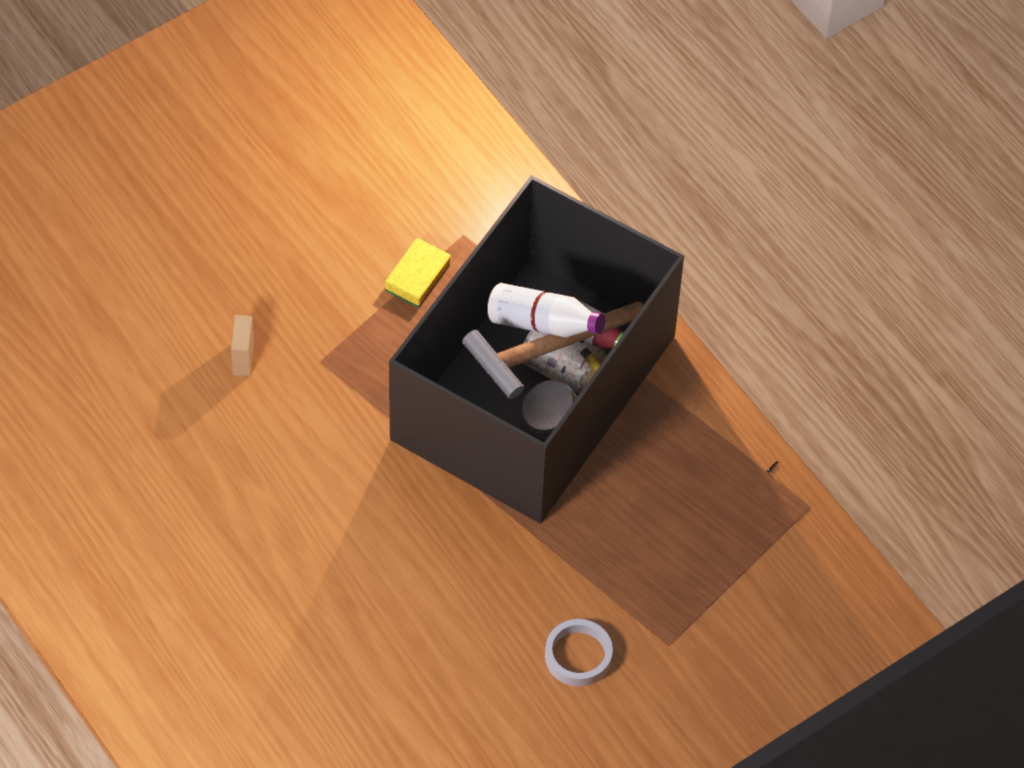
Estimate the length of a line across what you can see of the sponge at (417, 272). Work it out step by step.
True size ≈ 6.5 cm
Endpoints: (400, 260), (434, 284)
Size in the image = √((434 − 400)² + (284 − 260)²) = 42 px
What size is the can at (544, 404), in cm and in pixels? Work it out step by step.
True size ≈ 8.2 cm
Endpoints: (529, 427), (561, 382)
Size in the image = √((561 − 529)² + (427 − 382)²) = 55 px
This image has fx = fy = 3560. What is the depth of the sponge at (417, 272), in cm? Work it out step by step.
Depth = focal length × true size ÷ size in the image = 3560 × 6.5 ÷ 42 = 551.0 cm
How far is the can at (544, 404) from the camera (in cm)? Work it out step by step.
Depth = focal length × true size ÷ size in the image = 3560 × 8.2 ÷ 55 = 530.8 cm
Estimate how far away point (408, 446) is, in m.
5.191
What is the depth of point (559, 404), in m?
5.181
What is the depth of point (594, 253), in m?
5.249
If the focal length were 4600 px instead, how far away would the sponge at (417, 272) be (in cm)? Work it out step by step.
Depth = focal length × true size ÷ size in the image = 4600 × 6.5 ÷ 42 = 711.9 cm
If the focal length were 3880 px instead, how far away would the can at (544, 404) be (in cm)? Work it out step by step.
Depth = focal length × true size ÷ size in the image = 3880 × 8.2 ÷ 55 = 578.5 cm
